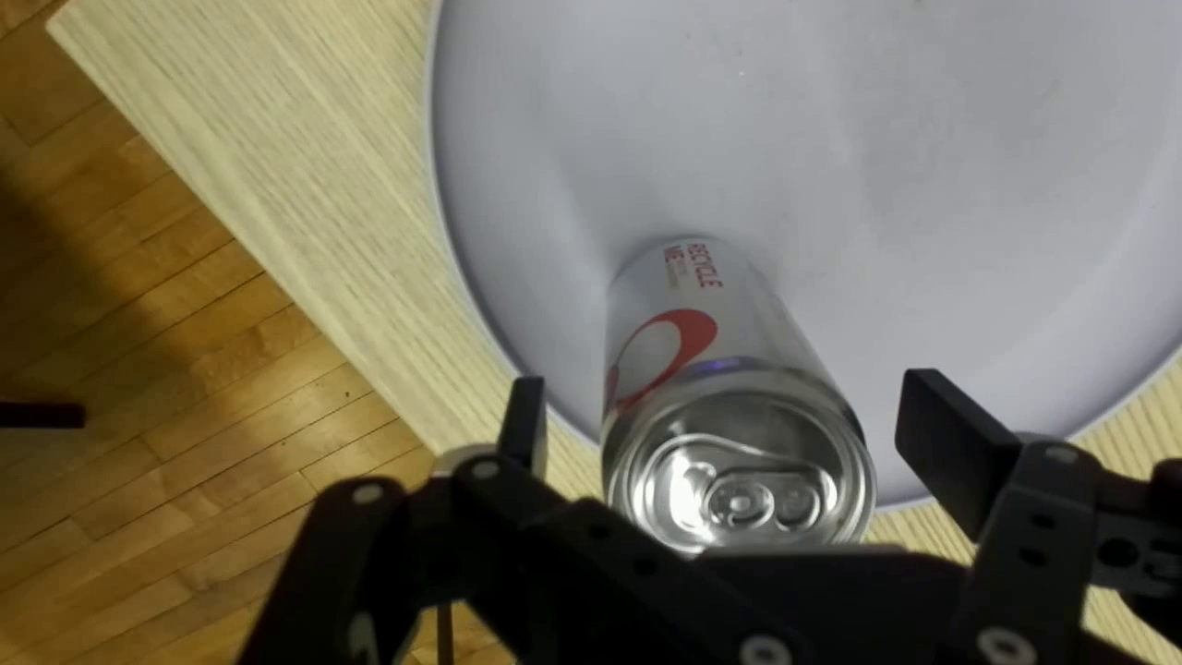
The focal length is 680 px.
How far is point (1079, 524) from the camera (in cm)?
9.4
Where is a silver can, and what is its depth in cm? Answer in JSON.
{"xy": [736, 458], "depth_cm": 13.5}
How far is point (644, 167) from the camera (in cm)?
21.6
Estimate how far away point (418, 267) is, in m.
0.23
